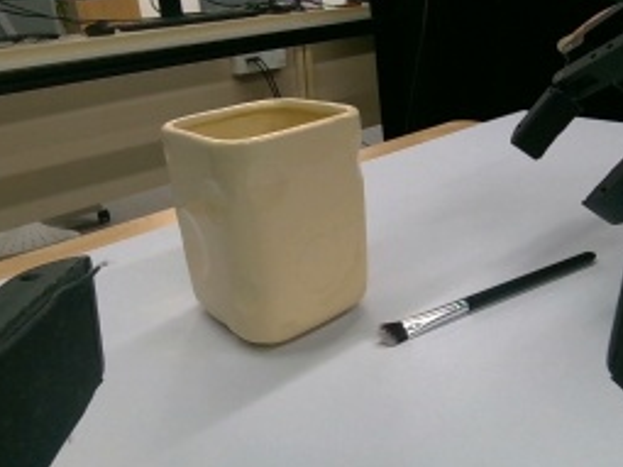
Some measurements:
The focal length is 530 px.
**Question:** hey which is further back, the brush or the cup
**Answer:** The brush is the more distant one.

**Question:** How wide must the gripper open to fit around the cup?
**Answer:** About 97 millimeters, judging by the image.

